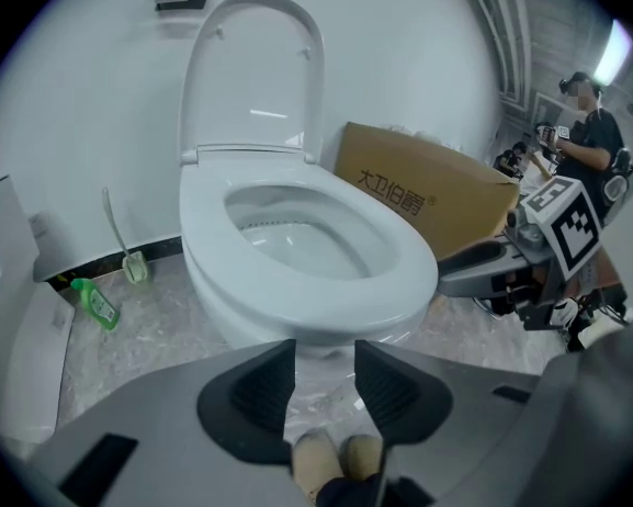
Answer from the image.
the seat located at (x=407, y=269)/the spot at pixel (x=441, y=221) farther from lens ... The spot at pixel (x=441, y=221).
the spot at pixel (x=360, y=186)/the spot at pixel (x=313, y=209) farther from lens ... The spot at pixel (x=360, y=186).
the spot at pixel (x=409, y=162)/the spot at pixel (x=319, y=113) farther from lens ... The spot at pixel (x=409, y=162).
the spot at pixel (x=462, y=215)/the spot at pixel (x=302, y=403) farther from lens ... The spot at pixel (x=462, y=215).
